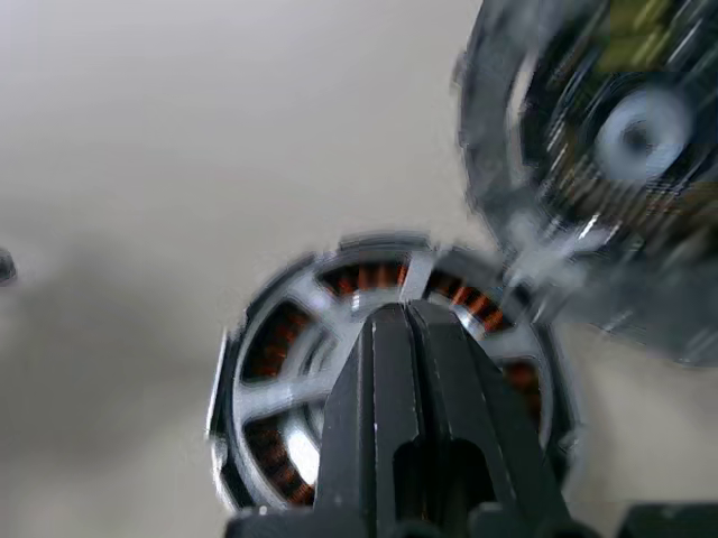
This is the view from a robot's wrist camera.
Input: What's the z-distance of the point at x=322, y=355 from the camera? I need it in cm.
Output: 11.4
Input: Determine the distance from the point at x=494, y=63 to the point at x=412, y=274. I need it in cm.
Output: 5.7
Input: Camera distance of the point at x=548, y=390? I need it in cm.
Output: 10.0
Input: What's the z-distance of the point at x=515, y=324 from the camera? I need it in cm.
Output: 10.8
